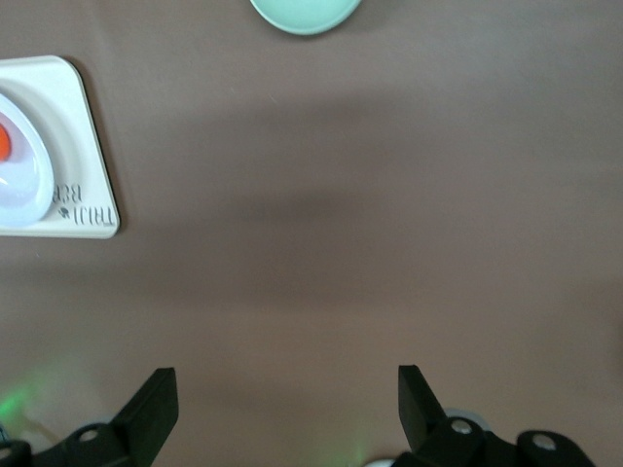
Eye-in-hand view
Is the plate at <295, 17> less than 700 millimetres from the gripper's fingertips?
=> Yep
